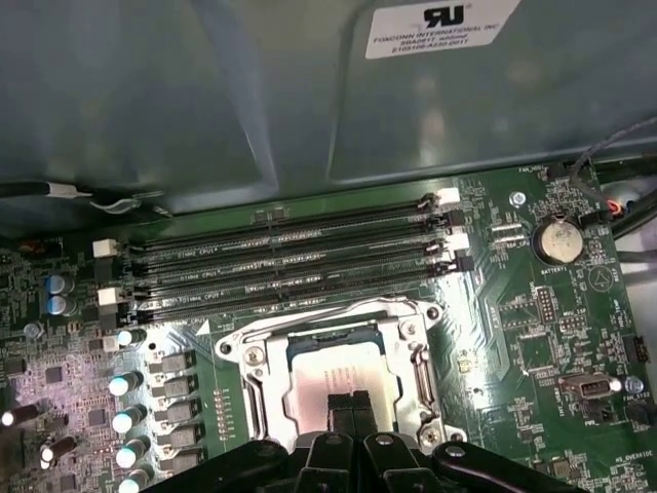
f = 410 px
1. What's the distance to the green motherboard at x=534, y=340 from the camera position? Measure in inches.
about 7.4 in
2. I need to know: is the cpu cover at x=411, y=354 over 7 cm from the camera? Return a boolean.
true
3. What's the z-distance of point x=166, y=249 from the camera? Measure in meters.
about 0.182 m
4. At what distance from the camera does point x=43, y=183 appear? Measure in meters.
about 0.136 m
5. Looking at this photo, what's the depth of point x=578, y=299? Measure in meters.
about 0.191 m
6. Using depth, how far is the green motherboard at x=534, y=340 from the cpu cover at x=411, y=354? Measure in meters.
about 0.060 m
